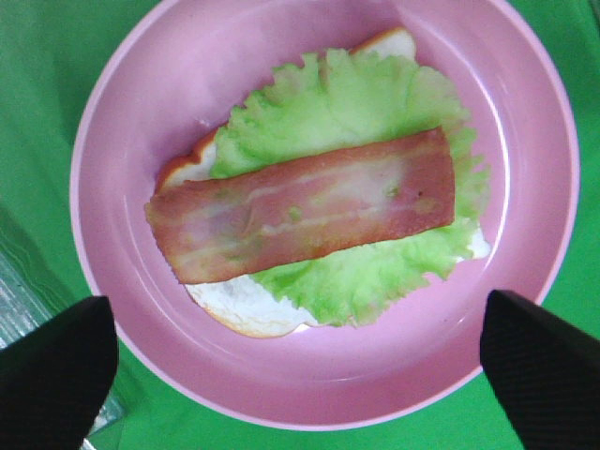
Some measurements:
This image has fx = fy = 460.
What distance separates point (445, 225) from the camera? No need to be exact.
Around 19 centimeters.
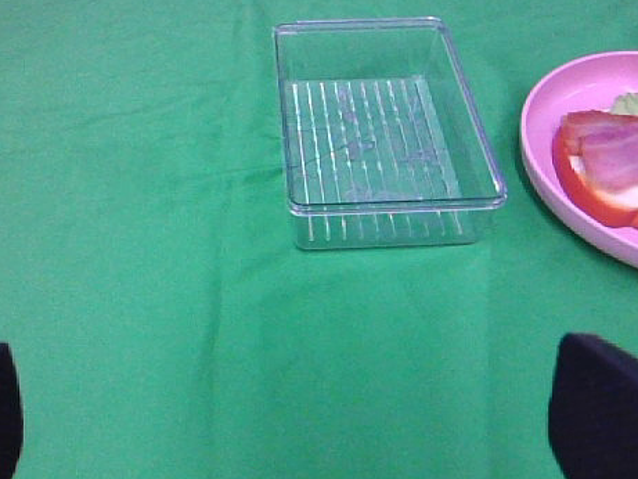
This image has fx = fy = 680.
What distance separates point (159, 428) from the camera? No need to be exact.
Around 37 centimeters.
